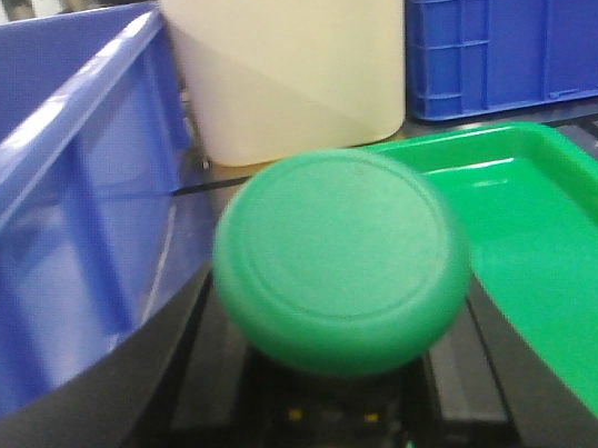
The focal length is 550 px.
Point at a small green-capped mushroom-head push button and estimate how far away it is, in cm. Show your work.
Location: (341, 254)
Endpoints: (215, 273), (467, 252)
Size in the image = √((467 − 215)² + (273 − 252)²) = 253 px
True size ≈ 3.6 cm
Depth = focal length × true size / size in the image = 550 × 3.6 / 253 = 7.8 cm
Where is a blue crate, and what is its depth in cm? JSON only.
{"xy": [576, 25], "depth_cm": 58.3}
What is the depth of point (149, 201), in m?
0.449
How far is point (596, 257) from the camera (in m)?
0.373
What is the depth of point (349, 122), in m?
0.569
